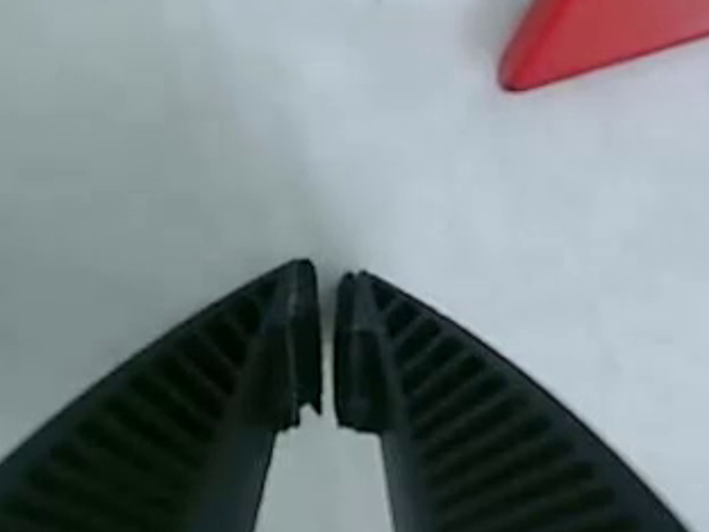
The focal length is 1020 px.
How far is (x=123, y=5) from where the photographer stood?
10.8 cm

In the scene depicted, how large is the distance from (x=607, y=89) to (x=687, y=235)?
0.021m

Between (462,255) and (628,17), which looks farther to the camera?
(462,255)

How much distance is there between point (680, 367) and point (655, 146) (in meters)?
0.030

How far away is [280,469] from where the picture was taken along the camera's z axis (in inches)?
5.35

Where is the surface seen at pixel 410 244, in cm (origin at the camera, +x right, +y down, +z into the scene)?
(0.7, -0.3, 12.1)

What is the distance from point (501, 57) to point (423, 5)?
0.034ft

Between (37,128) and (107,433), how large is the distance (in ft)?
0.121

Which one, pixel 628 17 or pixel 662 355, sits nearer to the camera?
pixel 628 17

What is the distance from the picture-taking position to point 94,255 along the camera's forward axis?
0.122 m

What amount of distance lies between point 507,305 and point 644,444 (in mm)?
27

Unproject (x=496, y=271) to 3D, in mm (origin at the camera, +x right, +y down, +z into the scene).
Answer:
(17, 1, 123)

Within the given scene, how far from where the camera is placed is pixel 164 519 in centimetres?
9.1

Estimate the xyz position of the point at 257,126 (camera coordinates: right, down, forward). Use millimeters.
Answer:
(-11, -16, 115)

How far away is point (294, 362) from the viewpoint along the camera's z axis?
0.111m

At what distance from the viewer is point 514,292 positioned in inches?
4.89

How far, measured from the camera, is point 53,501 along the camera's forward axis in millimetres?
92

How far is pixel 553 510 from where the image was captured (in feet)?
0.301

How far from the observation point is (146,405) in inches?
4.02

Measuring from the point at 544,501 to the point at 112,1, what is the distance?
67 mm
